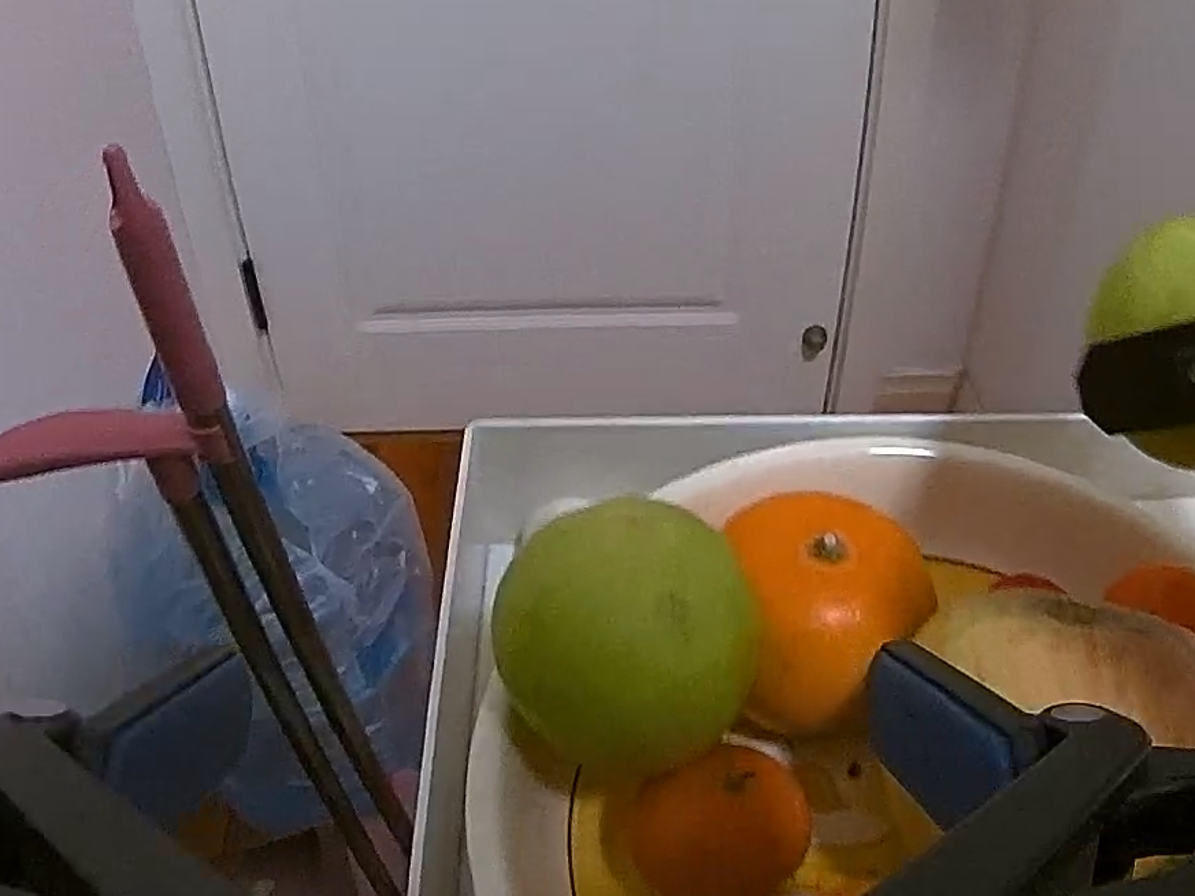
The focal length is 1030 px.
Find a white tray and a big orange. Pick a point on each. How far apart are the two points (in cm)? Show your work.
White tray: pixel (478, 464), depth ~ 26.7 cm
Big orange: pixel (827, 601), depth ~ 21.3 cm
Offset across the image ~ 8.4 cm
Depth offset = 26.7 - 21.3 = 5.4 cm
Straight-line distance = sqrt(offset across the image**2 + depth offset**2) = sqrt(8.4**2 + 5.4**2) = 10.0 cm
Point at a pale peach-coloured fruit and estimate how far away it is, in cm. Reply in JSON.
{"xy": [1080, 655], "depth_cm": 17.0}
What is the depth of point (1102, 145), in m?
0.912
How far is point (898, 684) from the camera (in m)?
0.128
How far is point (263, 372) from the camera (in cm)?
137.4
